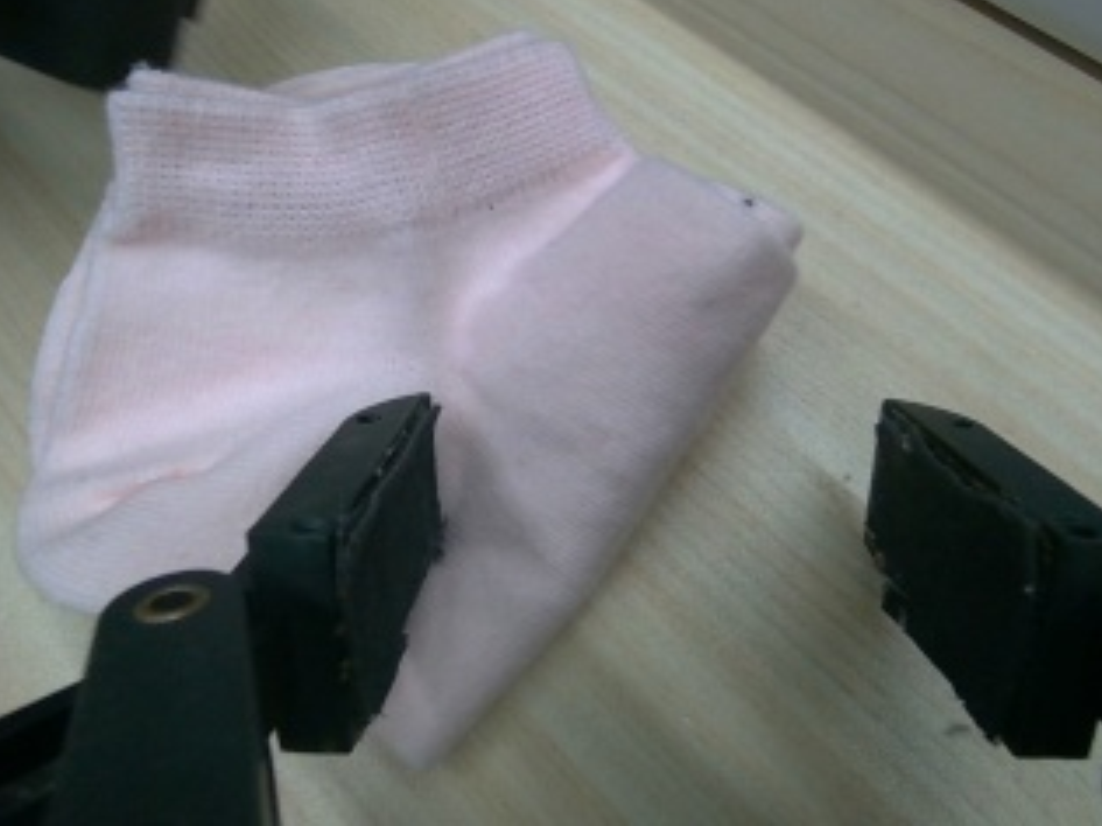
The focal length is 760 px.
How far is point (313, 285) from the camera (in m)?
0.096
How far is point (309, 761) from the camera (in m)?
0.099
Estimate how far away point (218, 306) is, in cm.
9.5
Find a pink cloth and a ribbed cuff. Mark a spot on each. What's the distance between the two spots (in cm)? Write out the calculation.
Pink cloth: pixel (386, 232), depth ≈ 9.6 cm
Ribbed cuff: pixel (264, 166), depth ≈ 9.8 cm
Difference in the image plane ≈ 1.9 cm
Depth difference = 9.8 - 9.6 = 0.2 cm
Straight-line distance = √(difference in the image plane² + depth difference²) = √(1.9² + 0.2²) = 1.9 cm
